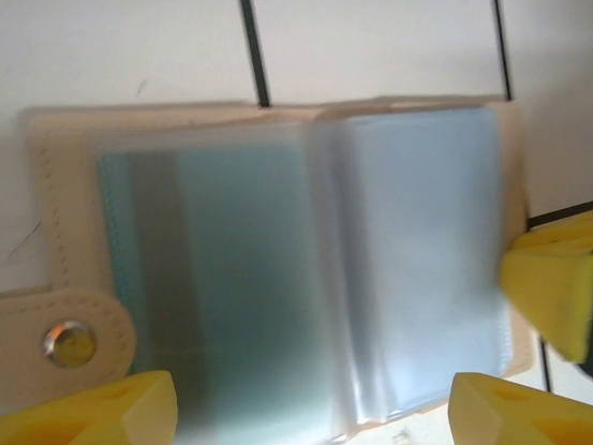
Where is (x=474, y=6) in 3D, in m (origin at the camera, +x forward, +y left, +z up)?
(0.157, -0.066, 0.080)

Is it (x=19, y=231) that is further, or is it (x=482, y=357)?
(x=482, y=357)

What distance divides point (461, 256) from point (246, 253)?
7.5 cm

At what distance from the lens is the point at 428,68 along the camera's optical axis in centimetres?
14.9

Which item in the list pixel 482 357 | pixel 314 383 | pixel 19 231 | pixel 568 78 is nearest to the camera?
pixel 19 231

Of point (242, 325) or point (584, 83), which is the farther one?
point (584, 83)

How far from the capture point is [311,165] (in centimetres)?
12.5

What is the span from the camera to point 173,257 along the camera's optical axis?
0.367 feet

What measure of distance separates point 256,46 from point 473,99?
8.3 centimetres

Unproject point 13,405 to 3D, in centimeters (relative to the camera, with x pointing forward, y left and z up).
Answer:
(10.1, 6.8, -4.4)

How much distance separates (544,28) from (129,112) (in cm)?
16.2

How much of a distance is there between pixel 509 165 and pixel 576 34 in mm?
72

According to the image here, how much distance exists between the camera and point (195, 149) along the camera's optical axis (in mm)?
116

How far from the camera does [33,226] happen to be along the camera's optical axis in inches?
4.14

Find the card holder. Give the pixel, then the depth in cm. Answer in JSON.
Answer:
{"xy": [287, 290], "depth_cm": 12.2}

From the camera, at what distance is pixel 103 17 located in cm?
11.2

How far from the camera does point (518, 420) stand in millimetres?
66

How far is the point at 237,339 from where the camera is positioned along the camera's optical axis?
0.117 meters
